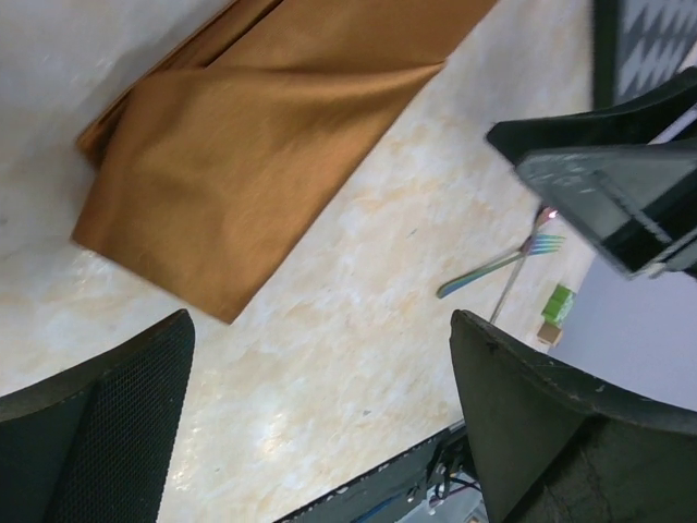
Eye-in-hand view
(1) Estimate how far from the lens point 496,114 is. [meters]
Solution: 0.323 m
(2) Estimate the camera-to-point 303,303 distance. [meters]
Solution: 0.253 m
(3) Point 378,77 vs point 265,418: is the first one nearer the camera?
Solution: yes
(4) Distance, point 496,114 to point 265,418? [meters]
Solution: 0.248 m
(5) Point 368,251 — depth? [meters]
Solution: 0.279 m
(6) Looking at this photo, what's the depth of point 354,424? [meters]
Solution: 0.368 m
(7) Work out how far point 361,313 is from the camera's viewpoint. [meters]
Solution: 0.303 m
